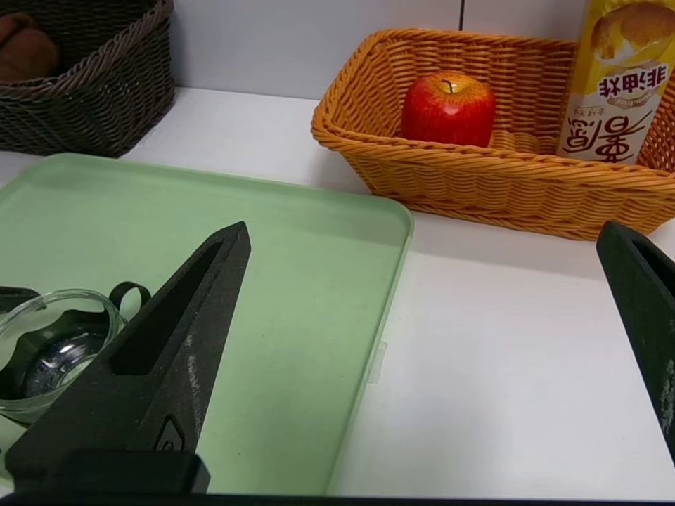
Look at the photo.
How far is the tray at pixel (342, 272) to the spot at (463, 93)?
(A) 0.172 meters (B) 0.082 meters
A
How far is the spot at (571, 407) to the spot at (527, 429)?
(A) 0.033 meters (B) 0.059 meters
A
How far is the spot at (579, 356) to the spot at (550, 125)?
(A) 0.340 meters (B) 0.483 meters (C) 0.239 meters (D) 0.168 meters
C
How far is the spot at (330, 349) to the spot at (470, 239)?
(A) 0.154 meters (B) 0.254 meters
A
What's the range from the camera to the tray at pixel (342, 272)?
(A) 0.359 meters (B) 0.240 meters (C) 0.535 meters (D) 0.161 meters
A
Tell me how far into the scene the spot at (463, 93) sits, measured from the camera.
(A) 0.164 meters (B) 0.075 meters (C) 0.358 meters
C
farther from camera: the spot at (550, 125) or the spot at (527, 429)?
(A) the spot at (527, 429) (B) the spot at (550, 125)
B
